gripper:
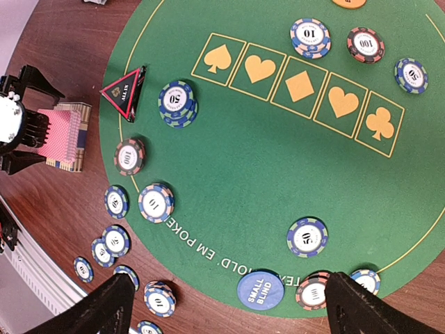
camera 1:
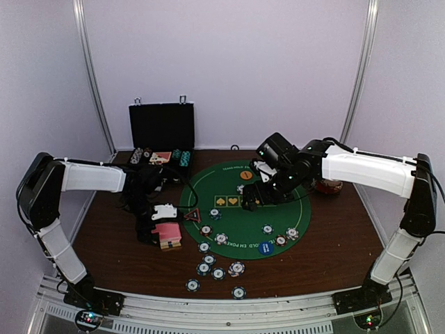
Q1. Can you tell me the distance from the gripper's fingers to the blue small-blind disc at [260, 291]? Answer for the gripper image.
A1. Roughly 15.0 cm.

